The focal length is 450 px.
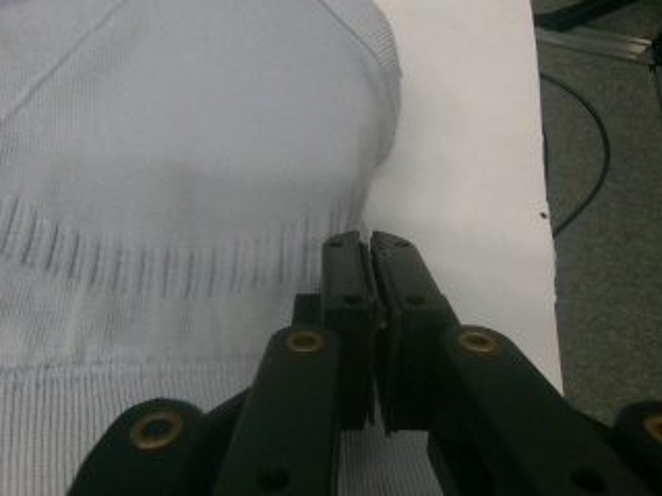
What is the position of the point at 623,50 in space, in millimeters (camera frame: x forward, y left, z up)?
(1166, -752, 508)

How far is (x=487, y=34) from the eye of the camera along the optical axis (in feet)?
0.679

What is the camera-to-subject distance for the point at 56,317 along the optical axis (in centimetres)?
9.4

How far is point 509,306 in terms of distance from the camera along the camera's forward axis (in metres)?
0.151

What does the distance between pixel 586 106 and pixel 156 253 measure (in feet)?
3.979

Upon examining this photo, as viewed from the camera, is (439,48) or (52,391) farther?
(439,48)

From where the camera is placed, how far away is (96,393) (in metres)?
0.090

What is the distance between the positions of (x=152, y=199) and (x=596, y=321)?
925 mm

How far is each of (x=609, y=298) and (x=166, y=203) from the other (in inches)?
37.65

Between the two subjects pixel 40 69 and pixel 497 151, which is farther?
pixel 497 151

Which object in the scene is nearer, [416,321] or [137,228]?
[416,321]

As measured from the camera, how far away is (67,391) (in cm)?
8.9

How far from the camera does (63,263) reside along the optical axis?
0.099 metres

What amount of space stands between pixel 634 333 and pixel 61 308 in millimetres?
985

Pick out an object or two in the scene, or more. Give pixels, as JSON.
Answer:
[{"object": "black cable", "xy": [607, 153]}]

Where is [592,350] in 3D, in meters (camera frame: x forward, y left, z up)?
(0.825, -0.475, -0.187)

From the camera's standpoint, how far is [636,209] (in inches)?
37.86

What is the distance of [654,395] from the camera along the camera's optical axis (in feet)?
2.623
